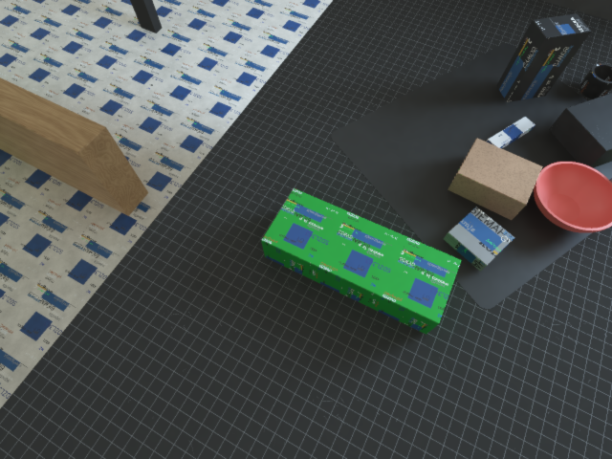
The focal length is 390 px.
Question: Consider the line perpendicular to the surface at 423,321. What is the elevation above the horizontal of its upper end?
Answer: 1 deg

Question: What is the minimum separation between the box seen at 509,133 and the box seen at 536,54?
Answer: 46 mm

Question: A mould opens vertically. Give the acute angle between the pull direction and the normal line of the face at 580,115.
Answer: 1 deg

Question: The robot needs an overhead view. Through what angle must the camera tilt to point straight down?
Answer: 28 deg

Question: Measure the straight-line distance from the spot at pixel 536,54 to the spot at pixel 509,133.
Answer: 121 mm

